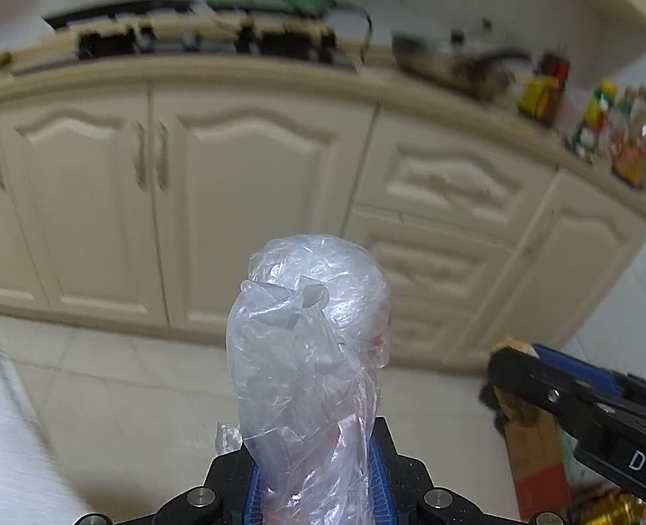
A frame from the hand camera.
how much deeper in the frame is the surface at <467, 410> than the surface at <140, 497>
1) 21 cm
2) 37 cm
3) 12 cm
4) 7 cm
2
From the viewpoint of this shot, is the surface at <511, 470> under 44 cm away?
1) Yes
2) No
2
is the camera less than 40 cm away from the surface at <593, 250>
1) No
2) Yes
1
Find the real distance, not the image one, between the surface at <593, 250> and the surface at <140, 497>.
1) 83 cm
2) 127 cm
2
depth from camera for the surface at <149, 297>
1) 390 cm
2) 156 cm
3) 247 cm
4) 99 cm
4
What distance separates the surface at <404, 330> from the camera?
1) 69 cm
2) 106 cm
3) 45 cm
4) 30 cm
2
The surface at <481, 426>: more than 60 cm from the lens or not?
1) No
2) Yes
2
